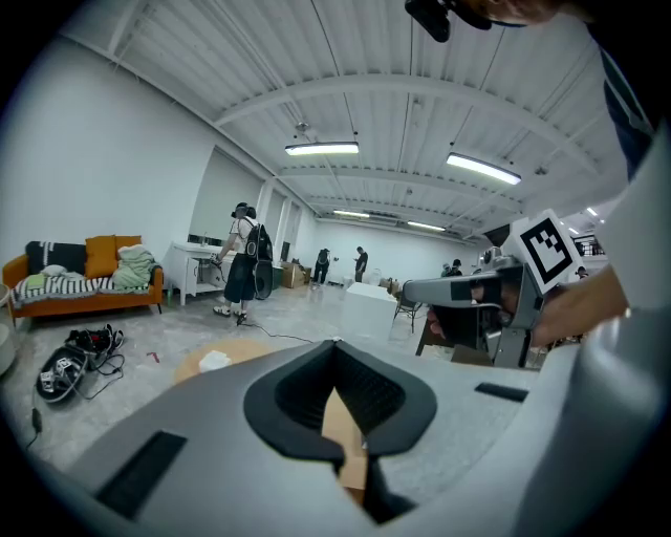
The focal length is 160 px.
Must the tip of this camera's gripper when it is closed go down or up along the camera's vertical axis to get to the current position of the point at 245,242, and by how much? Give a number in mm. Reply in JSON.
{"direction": "up", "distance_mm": 316}

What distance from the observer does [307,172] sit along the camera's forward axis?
3.165 m

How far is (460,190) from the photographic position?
2.436m

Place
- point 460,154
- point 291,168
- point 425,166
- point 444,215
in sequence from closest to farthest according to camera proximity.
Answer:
1. point 460,154
2. point 425,166
3. point 291,168
4. point 444,215

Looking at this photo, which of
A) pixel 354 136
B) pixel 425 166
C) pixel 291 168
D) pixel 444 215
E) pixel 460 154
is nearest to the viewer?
pixel 460 154

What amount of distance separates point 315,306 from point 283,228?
2588 mm

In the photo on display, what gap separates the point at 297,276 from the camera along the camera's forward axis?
171.21 inches

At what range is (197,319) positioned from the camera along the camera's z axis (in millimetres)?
1438

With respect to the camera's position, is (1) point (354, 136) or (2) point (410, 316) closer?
(1) point (354, 136)

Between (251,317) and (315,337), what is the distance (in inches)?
35.78

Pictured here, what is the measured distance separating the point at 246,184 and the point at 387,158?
112.07 inches

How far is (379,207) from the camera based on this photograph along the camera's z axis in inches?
171.02

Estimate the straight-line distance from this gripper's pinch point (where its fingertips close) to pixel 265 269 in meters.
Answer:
1.847

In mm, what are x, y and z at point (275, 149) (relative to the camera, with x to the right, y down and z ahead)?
(-1144, -2239, 2542)

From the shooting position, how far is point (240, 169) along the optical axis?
8.661 ft

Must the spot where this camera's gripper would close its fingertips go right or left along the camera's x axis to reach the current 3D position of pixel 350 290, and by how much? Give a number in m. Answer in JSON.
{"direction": "right", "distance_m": 0.236}

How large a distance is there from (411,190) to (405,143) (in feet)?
5.026

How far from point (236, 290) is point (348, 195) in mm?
3835

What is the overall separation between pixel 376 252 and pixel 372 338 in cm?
319.2

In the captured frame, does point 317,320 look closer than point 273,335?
No

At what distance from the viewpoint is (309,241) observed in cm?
536.2

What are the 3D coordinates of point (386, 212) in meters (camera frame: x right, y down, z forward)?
(1.528, -1.579, 4.432)

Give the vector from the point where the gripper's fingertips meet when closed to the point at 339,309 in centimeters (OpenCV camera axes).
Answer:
(8.1, 83.8, 299.4)

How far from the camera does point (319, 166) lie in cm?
306.0

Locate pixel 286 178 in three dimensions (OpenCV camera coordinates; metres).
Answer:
(-1.208, -2.192, 3.613)

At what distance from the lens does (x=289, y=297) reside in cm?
328.4

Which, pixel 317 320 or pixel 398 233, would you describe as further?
pixel 398 233
